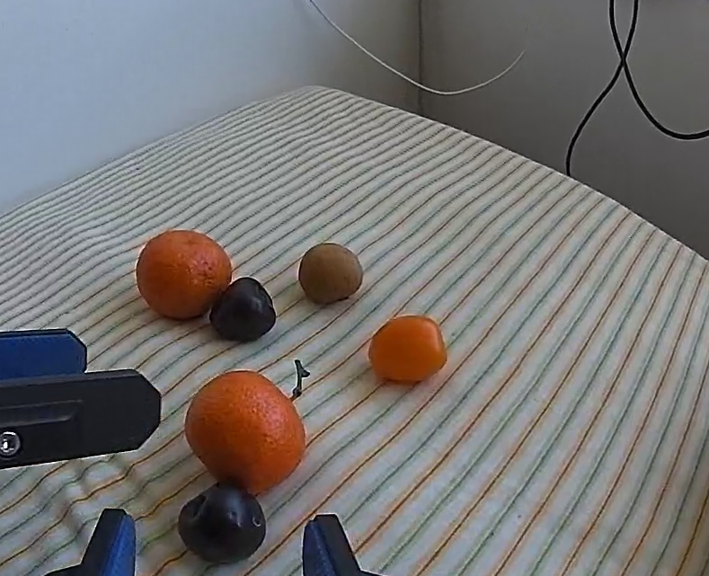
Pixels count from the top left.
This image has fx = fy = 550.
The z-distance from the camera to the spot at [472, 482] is 6.7 in.
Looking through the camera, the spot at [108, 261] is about 9.9 in away.
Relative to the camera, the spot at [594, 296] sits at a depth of 9.7 in.
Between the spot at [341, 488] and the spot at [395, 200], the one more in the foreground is the spot at [341, 488].
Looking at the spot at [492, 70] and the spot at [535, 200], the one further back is the spot at [492, 70].
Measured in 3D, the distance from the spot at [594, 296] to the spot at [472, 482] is 4.9 in.
